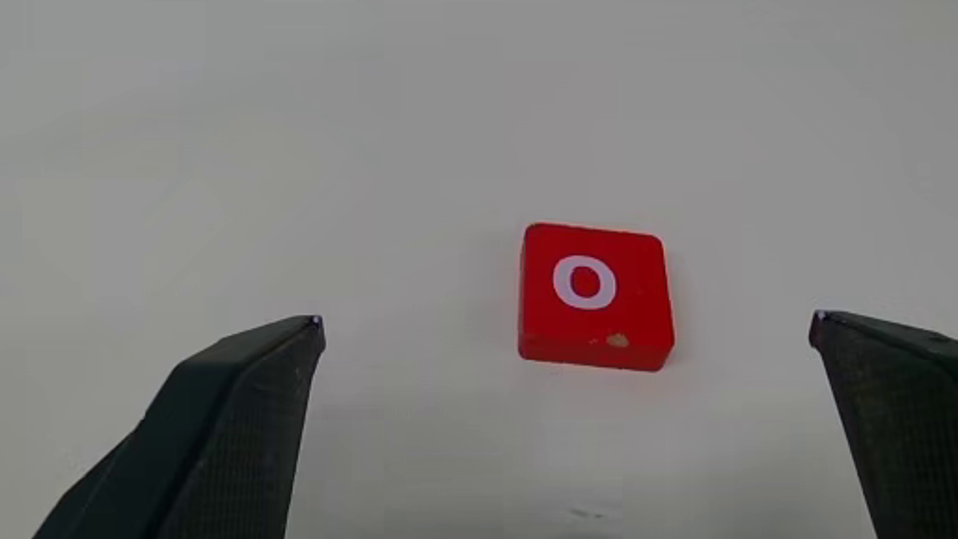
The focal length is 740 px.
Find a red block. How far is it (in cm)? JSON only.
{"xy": [597, 308], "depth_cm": 16.7}
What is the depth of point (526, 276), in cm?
17.0
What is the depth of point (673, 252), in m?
0.195
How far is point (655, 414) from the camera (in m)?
0.161
